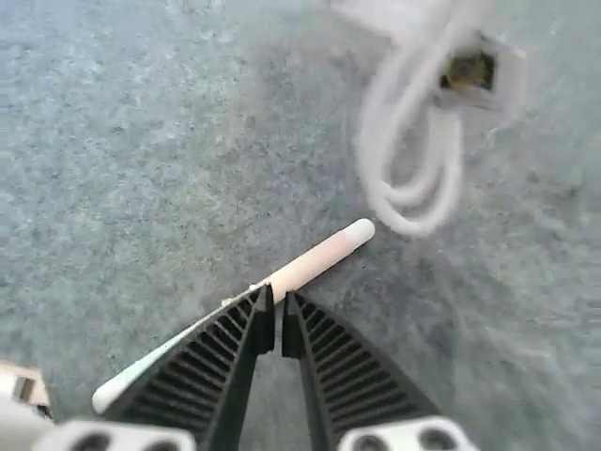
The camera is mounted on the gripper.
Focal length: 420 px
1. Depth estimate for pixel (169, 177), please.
About 0.23 m from the camera.
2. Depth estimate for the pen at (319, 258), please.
About 0.20 m from the camera.
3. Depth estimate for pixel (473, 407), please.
About 0.18 m from the camera.
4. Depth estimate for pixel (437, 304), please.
About 0.20 m from the camera.
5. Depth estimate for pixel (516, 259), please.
About 0.21 m from the camera.
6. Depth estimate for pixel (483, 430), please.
About 0.18 m from the camera.
